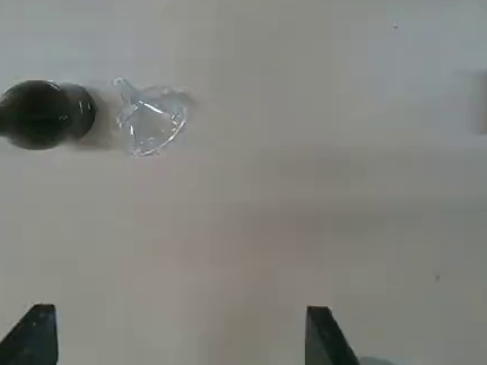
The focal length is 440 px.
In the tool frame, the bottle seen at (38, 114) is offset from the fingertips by 188mm left, 72mm up and 346mm forward.
